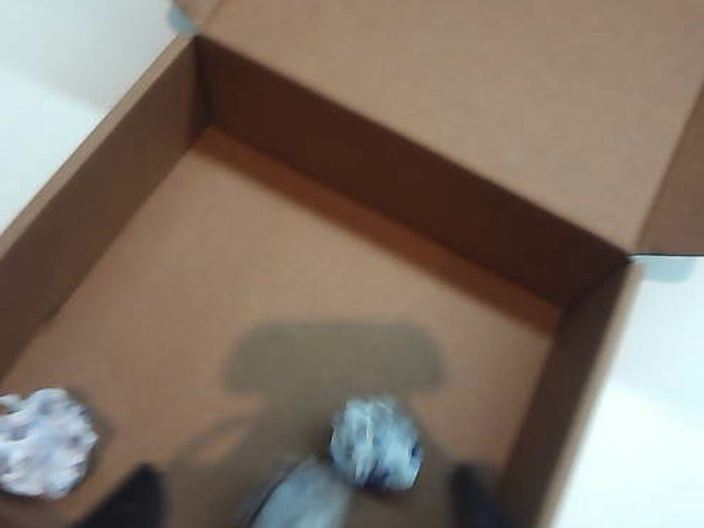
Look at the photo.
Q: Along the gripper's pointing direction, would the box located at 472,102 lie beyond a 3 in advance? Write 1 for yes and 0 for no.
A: 1
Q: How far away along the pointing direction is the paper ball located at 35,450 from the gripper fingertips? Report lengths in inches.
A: about 3 in
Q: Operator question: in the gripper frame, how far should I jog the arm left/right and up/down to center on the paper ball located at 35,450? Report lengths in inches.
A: 4 in to the left, 4 in down
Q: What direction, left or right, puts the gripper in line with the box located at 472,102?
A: right
